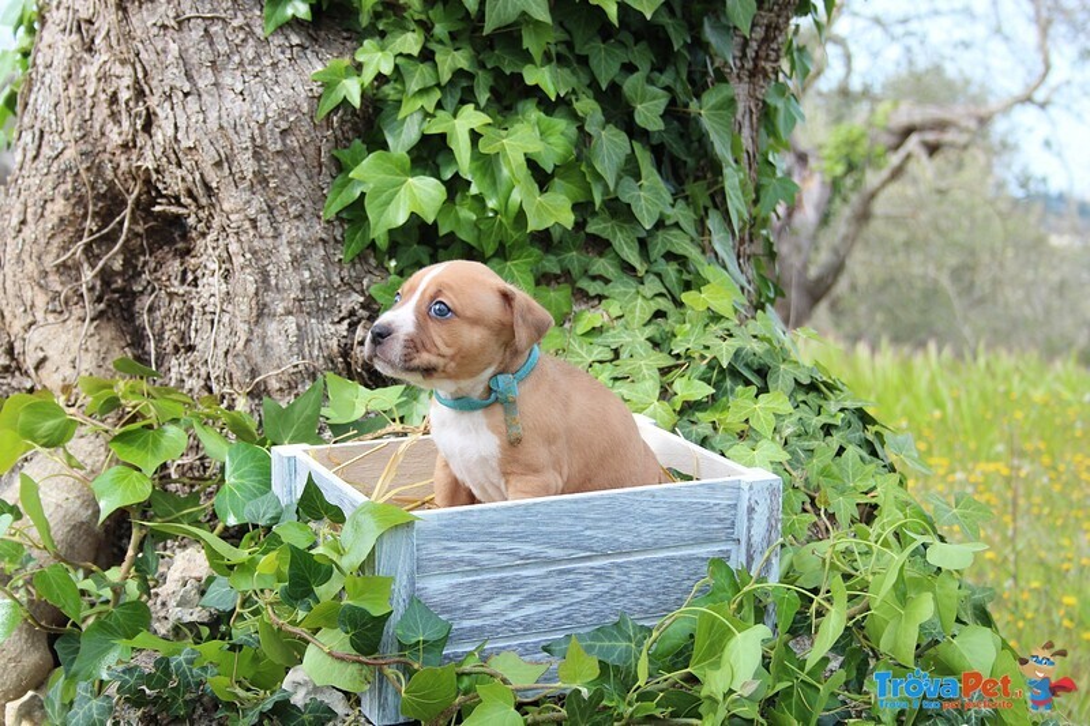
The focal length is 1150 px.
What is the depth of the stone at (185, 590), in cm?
295.5
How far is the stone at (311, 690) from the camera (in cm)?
243.8
